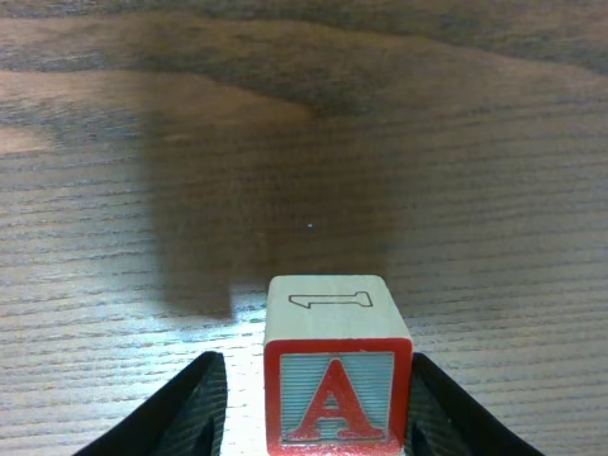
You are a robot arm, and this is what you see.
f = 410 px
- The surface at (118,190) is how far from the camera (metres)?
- 0.100 m
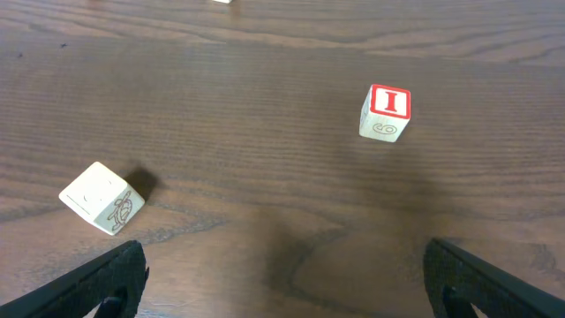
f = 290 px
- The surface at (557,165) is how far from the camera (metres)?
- 0.224 m
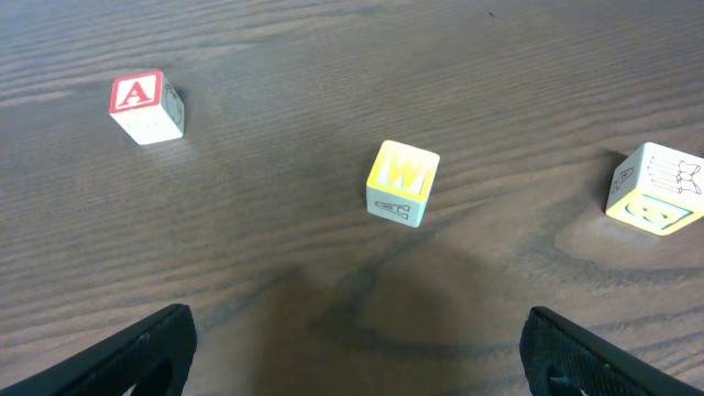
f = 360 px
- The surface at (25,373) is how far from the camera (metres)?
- 0.169 m
